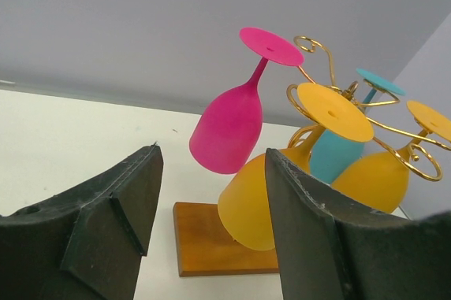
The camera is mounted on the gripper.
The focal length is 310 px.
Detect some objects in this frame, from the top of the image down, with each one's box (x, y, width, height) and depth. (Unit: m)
1. pink wine glass: [189, 28, 115, 146], 0.365 m
2. yellow wine glass: [218, 83, 156, 167], 0.313 m
3. brown wooden block: [173, 202, 105, 75], 0.484 m

